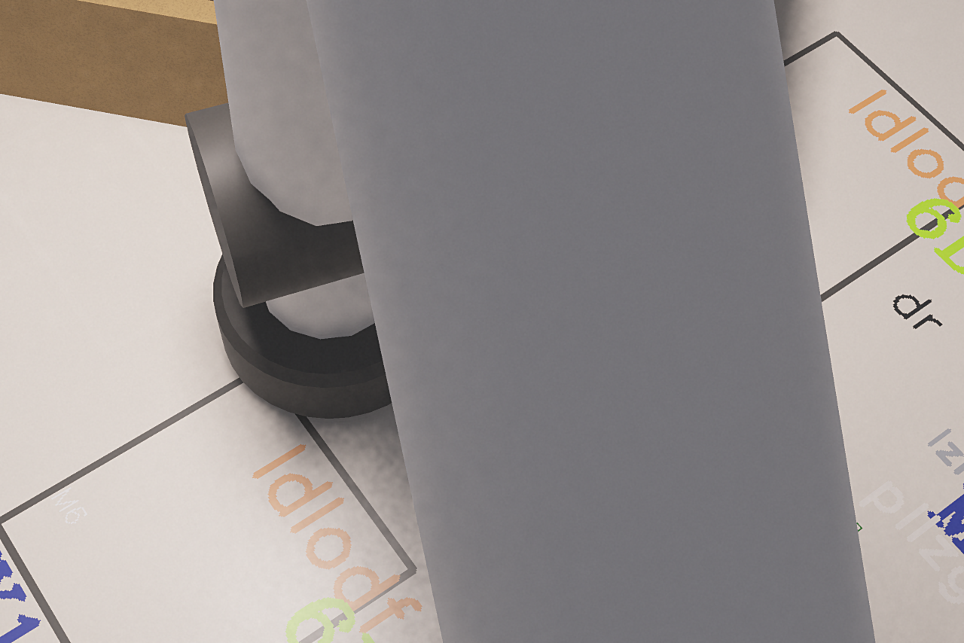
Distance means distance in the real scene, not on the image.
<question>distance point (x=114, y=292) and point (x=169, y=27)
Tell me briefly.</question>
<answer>Roughly 11.6cm in a straight line.</answer>
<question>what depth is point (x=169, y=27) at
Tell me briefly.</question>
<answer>Close to 58.0cm.</answer>
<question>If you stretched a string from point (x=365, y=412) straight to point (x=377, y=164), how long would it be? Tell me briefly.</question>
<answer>Somewhere around 41.0cm.</answer>
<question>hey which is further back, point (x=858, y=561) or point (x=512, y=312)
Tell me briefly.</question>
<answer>Point (x=858, y=561) sits farther back.</answer>
